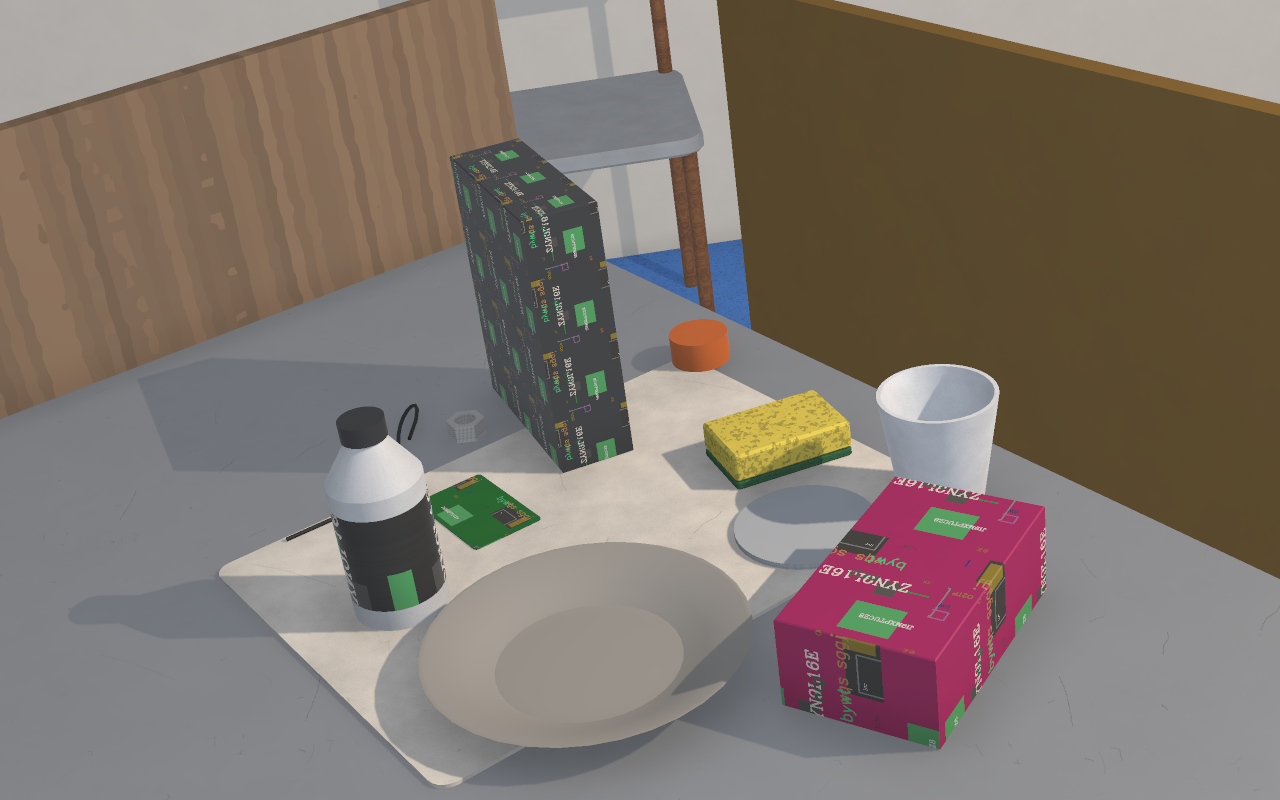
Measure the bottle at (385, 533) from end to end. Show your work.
Physical size ≈ 14.6 cm
Endpoints: (358, 408), (406, 628)
Size in pixels = √((406 − 358)² + (628 − 408)²) = 225 px
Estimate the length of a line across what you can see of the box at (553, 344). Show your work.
Physical size ≈ 24.8 cm
Endpoints: (515, 139), (577, 467)
Size in pixels = √((577 − 515)² + (467 − 139)²) = 334 px
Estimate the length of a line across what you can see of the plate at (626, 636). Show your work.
Physical size ≈ 20.0 cm
Endpoints: (419, 675), (751, 614)
Size in pixels = √((751 − 419)² + (675 − 614)²) = 338 px
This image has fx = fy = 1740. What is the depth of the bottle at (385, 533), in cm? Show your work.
Distance from the camera = focal length × physical size ÷ size in pixels = 1740 × 14.6 ÷ 225 = 112.9 cm
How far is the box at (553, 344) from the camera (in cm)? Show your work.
Distance from the camera = focal length × physical size ÷ size in pixels = 1740 × 24.8 ÷ 334 = 129.2 cm
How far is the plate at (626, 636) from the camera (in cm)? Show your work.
Distance from the camera = focal length × physical size ÷ size in pixels = 1740 × 20.0 ÷ 338 = 103.0 cm
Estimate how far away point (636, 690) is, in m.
1.016
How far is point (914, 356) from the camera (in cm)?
171.9
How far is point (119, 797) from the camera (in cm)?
100.0
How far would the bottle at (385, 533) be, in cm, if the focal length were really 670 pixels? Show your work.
Distance from the camera = focal length × physical size ÷ size in pixels = 670 × 14.6 ÷ 225 = 43.5 cm
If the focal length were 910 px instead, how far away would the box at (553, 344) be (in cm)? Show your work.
Distance from the camera = focal length × physical size ÷ size in pixels = 910 × 24.8 ÷ 334 = 67.6 cm
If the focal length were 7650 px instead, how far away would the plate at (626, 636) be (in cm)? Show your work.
Distance from the camera = focal length × physical size ÷ size in pixels = 7650 × 20.0 ÷ 338 = 452.7 cm
